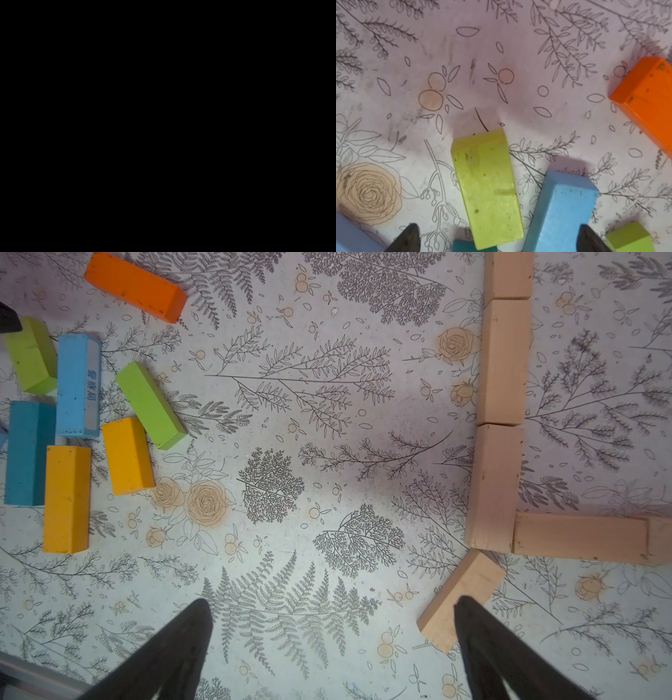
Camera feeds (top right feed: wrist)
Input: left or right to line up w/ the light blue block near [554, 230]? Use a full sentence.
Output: Relative to the end effector, the light blue block near [554, 230] falls on the right.
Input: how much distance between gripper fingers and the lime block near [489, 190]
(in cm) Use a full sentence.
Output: The straight-line distance between the gripper tips and the lime block near [489, 190] is 2.4 centimetres.
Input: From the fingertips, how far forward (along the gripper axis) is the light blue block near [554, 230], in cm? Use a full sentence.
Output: Counting only the direction the gripper points, the light blue block near [554, 230] is ahead of the jaw tips by 2.2 centimetres.
